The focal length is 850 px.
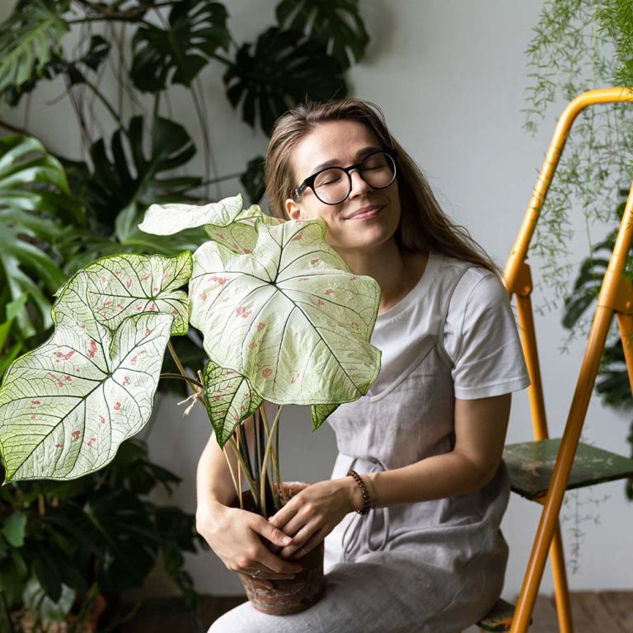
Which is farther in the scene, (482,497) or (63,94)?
(63,94)

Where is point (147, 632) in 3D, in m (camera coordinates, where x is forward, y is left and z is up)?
(2.48, 0.49, -0.92)

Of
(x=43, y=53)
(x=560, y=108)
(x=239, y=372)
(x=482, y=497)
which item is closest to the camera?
(x=239, y=372)

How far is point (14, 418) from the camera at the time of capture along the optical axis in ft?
2.73

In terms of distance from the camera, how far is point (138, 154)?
223 cm

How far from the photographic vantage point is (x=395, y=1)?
2.33m

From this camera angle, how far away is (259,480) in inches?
42.8

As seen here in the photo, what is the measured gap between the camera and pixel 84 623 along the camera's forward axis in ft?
7.14

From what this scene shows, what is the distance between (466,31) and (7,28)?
1178 mm

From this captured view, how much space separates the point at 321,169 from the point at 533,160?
50.1 inches

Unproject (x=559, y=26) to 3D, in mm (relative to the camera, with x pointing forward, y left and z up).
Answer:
(1314, -376, 448)

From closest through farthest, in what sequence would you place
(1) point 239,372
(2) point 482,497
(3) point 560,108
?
(1) point 239,372, (2) point 482,497, (3) point 560,108

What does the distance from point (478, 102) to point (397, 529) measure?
141cm

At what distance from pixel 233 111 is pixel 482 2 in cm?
74

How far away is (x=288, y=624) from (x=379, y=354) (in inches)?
17.8

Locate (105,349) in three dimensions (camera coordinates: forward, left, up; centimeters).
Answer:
(89, 22, -3)

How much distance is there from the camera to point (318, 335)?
0.83 m

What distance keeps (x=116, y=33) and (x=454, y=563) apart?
70.4 inches

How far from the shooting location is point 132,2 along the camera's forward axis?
7.79ft

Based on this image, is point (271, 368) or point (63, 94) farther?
point (63, 94)

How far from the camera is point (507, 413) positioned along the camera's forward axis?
1248mm

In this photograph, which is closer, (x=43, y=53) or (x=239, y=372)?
(x=239, y=372)

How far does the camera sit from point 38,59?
2.04m
